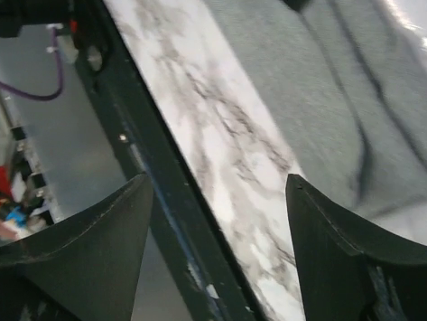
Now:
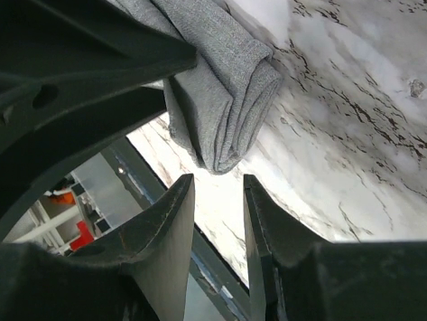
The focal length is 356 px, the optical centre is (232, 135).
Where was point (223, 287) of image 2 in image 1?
[210, 285]
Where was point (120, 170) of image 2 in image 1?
[121, 137]
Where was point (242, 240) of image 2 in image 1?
[285, 251]
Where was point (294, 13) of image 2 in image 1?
out of view
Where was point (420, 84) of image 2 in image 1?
out of view
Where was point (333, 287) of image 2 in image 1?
on the gripper
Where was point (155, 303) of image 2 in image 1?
on the gripper
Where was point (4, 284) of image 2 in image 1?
on the gripper
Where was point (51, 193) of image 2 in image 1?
out of view
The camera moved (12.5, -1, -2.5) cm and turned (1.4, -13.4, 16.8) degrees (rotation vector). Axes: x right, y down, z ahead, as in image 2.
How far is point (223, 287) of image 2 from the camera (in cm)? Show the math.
Same point in image 1: (210, 285)
Lens distortion: small
Corrected for the turn = (210, 285) rotated by (-1.4, 13.4, -16.8) degrees = (341, 287)
Shift in x = 341 - 223 = 118 px
Pixels from centre = 341 - 232 = 109 px
Depth = (focal length · move right - pixels from centre · move ahead) / shift = (356 · 12.5 - 109 · (-2.5)) / 118 = (4450 - (-272.5)) / 118 = 4722.5 / 118 = 40.0 cm
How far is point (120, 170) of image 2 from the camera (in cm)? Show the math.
Same point in image 1: (121, 137)
Lens distortion: small
Corrected for the turn = (121, 137) rotated by (-1.4, 13.4, -16.8) degrees = (213, 164)
Shift in x = 213 - 120 = 93 px
Pixels from centre = 213 - 232 = -19 px
Depth = (focal length · move right - pixels from centre · move ahead) / shift = (356 · 12.5 - (-19) · (-2.5)) / 93 = (4450 - 47.5) / 93 = 4402.5 / 93 = 47.3 cm
